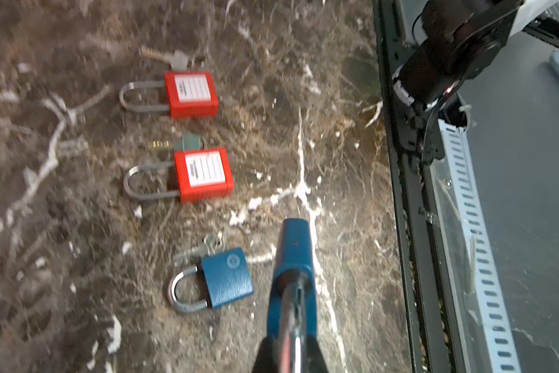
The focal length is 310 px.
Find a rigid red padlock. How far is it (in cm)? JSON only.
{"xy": [194, 101], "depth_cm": 29.6}
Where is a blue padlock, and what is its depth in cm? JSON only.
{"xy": [224, 269], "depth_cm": 24.4}
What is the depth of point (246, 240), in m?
0.275
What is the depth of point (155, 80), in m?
0.314
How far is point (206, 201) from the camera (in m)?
0.278
